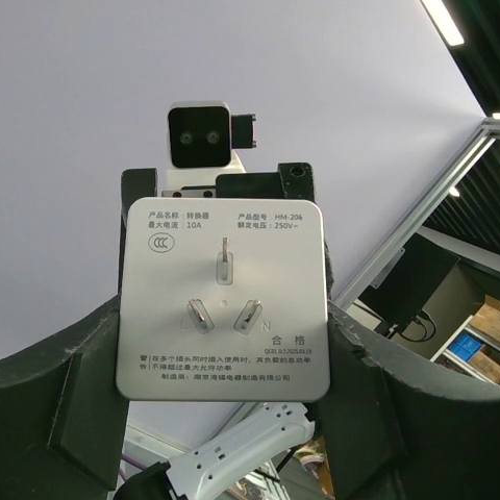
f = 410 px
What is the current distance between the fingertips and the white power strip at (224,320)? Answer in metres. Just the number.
0.034
